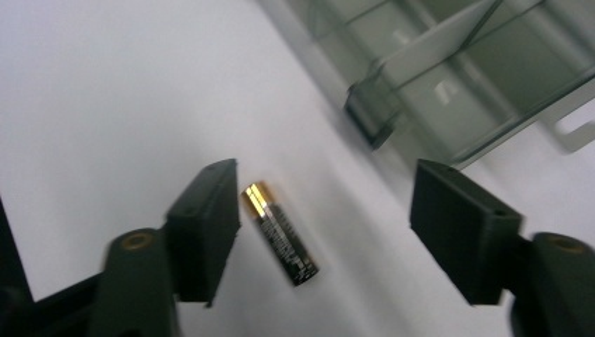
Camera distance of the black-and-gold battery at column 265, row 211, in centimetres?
14.9

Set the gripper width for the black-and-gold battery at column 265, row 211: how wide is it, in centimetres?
1.3

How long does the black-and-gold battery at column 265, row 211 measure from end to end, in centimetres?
5.2

